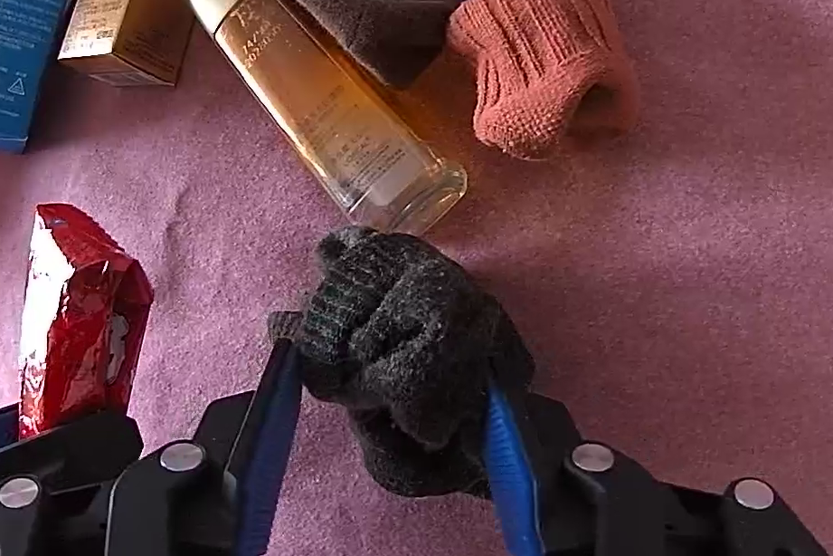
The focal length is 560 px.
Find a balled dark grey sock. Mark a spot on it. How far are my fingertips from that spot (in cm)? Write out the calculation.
Where the fingertips would meet: at (387, 367), depth ≈ 12.9 cm
Balled dark grey sock: at (398, 339), depth ≈ 10.6 cm
Forward = object depth - fingertip depth = 10.6 - 12.9 = -2.3 cm
Right of the fingertips ≈ 0.2 cm
Down from the fingertips ≈ -1.2 cm
Distance = sqrt(forward^2 + right^2 + down^2) = sqrt((-2.3)^2 + 0.2^2 + (-1.2)^2) = 2.6 cm
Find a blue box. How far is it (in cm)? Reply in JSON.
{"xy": [12, 23], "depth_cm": 18.8}
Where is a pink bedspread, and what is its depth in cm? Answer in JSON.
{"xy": [830, 277], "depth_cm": 11.5}
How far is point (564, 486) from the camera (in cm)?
7.6
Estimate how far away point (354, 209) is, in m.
0.139
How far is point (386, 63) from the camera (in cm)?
13.5
